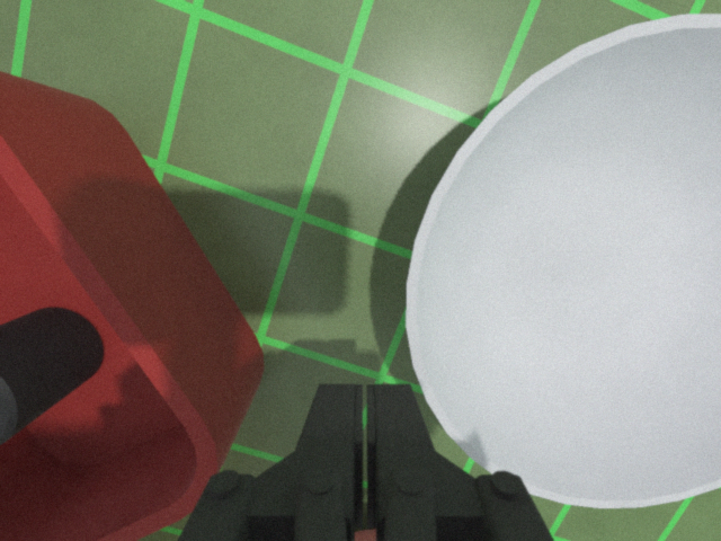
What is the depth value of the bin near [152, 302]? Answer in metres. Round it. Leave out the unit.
0.10

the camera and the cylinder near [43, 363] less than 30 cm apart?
Yes

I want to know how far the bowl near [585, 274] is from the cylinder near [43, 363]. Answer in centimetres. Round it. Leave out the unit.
19

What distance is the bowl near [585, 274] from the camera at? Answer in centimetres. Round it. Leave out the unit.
14

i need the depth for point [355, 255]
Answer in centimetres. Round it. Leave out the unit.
14

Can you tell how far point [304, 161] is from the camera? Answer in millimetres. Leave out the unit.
135

